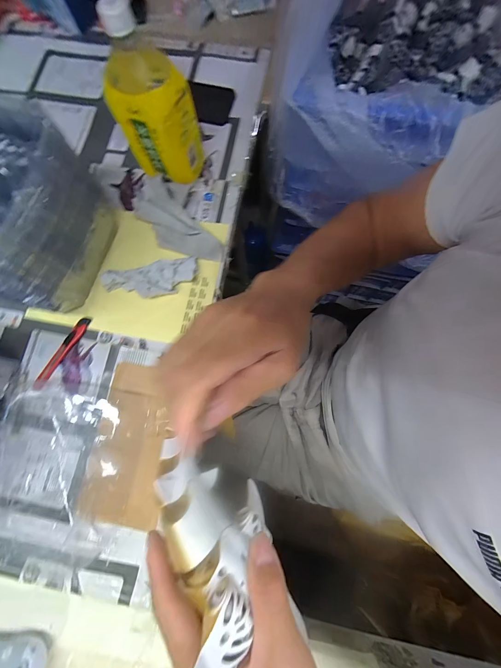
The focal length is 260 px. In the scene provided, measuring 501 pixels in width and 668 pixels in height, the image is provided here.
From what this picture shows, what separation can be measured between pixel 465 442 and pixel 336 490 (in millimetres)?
335

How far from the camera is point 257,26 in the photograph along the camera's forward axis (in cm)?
50.2

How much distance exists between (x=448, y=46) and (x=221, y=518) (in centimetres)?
101.2

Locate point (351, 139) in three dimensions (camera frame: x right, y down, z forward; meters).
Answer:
(0.142, -0.275, 0.372)

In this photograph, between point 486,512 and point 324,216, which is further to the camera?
point 324,216

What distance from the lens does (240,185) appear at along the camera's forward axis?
0.445 metres

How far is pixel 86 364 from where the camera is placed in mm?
395

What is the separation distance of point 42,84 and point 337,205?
24.62 inches

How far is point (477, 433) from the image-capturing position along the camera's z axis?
18.0 centimetres

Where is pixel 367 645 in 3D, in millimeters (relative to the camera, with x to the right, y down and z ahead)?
(150, 399, 337)

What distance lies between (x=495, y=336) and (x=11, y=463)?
560 mm

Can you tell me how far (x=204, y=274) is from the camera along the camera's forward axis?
1.358ft

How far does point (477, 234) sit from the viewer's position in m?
0.213

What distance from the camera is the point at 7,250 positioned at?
0.285 meters

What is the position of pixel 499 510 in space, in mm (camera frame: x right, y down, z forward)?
(161, 114, 169)

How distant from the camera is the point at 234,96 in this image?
0.491m

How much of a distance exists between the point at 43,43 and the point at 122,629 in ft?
3.176

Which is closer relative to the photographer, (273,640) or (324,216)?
(273,640)

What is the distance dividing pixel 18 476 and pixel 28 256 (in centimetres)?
29.8

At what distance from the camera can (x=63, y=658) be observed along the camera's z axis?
0.314 meters

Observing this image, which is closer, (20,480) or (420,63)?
(20,480)

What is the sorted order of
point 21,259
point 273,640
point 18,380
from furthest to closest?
point 18,380 > point 21,259 > point 273,640

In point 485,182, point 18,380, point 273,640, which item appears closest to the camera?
point 273,640
